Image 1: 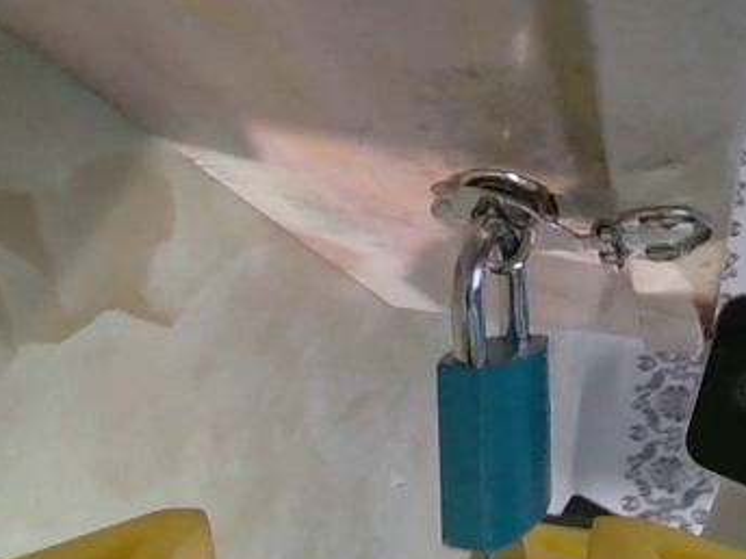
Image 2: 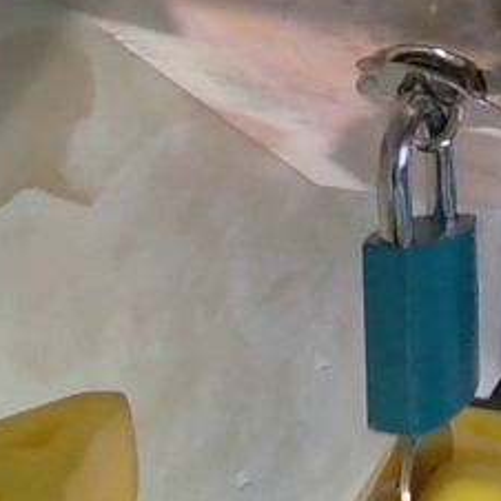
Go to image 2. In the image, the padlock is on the right.
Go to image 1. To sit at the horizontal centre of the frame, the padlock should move left.
